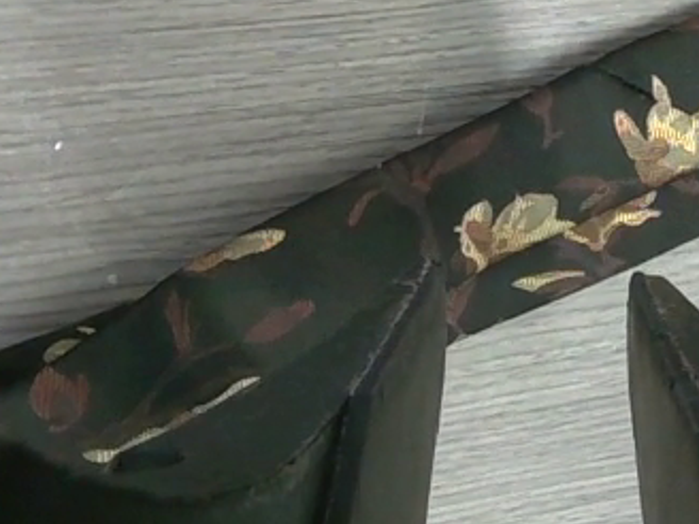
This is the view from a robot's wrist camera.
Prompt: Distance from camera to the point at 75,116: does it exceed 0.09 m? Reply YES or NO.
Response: YES.

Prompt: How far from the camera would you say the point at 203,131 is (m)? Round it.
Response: 0.20 m.

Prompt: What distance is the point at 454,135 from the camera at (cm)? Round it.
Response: 19 cm.

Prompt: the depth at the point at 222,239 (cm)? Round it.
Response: 21 cm.

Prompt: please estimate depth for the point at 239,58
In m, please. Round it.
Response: 0.19 m.

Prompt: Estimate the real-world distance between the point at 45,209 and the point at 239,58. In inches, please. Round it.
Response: 2 in.

